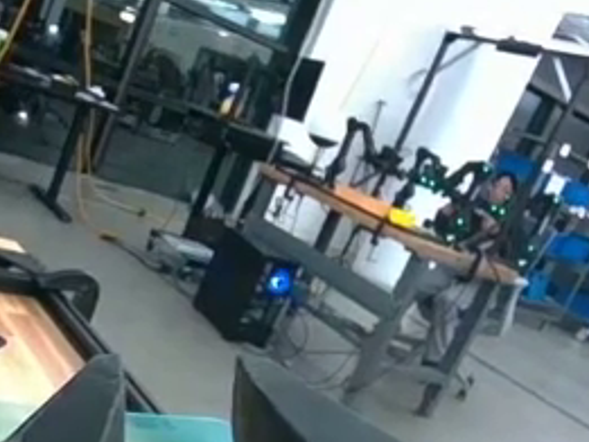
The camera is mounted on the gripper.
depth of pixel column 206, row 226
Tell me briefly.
4.61 metres from the camera.
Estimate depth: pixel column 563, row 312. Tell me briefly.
Pixel column 563, row 312 sits about 6.20 metres away.
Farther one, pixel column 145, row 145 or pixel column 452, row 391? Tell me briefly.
Pixel column 145, row 145.
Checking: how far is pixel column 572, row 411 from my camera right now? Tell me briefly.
Its depth is about 4.94 metres.
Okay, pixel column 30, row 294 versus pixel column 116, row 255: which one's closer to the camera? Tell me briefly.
Pixel column 30, row 294 sits closer.
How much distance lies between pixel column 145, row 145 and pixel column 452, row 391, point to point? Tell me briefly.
2.71 metres or so.
